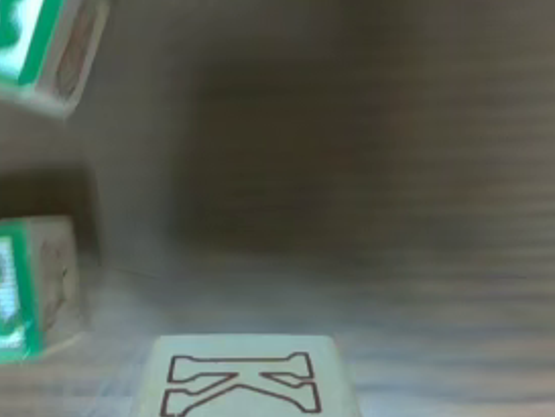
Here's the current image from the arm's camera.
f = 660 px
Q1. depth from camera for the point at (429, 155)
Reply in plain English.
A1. I'd estimate 16.0 cm.

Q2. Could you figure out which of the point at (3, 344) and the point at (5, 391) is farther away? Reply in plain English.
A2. The point at (5, 391) sits farther back.

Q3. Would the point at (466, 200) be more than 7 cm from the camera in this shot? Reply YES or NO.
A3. YES

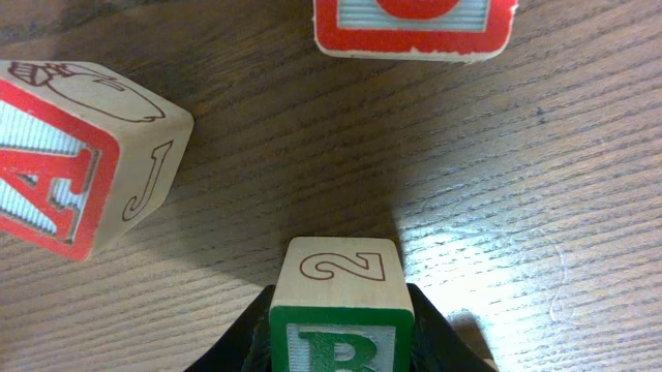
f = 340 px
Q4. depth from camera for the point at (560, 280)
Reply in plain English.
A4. I'd estimate 9.8 cm.

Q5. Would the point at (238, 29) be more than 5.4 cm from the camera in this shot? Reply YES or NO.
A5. YES

